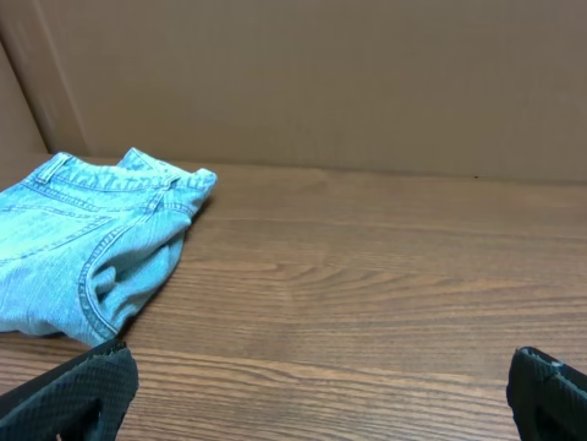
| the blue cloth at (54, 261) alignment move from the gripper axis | 20.5 cm left and 8.8 cm down |
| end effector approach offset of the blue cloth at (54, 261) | 18.6 cm |
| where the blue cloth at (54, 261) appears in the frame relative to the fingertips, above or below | above |
